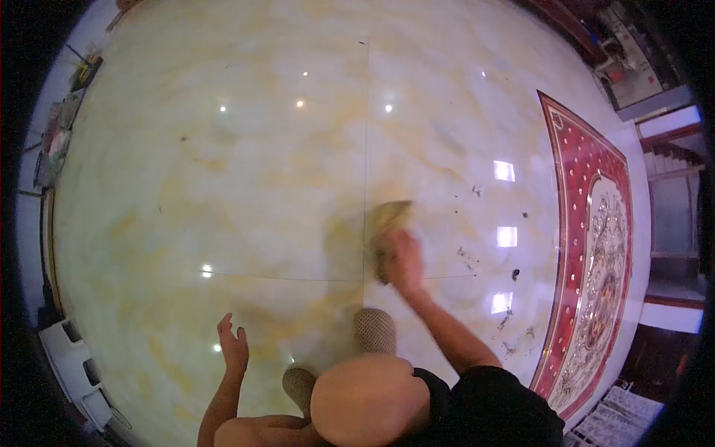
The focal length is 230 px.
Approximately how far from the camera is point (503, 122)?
667 millimetres

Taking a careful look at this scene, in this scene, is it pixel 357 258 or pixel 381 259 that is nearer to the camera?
pixel 381 259

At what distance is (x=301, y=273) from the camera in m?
0.552

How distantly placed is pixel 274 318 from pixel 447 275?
1.605 feet

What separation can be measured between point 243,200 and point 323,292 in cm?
31.9

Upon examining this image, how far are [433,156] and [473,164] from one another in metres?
0.137

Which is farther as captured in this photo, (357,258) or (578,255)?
(578,255)

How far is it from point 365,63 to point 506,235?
2.321ft

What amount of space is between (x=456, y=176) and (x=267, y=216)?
21.21 inches

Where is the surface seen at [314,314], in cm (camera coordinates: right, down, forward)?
(-13.2, 23.6, 53.8)

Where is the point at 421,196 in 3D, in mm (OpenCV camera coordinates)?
(152, -68, 612)

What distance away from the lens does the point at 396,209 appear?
50.7 centimetres

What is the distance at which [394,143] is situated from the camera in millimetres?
610

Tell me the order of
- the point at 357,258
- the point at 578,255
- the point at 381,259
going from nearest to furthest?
1. the point at 381,259
2. the point at 357,258
3. the point at 578,255

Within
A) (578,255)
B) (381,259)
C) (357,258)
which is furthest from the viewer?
(578,255)

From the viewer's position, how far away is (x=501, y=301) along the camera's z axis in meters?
0.620

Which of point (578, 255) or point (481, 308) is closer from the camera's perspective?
point (481, 308)

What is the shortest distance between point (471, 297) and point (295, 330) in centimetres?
51.4

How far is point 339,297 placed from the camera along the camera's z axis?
1.797 ft

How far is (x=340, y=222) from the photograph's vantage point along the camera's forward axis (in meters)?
0.562

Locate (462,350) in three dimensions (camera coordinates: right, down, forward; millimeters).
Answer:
(164, 218, 319)

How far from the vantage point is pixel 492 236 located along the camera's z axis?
24.87 inches

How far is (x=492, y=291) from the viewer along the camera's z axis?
0.622m
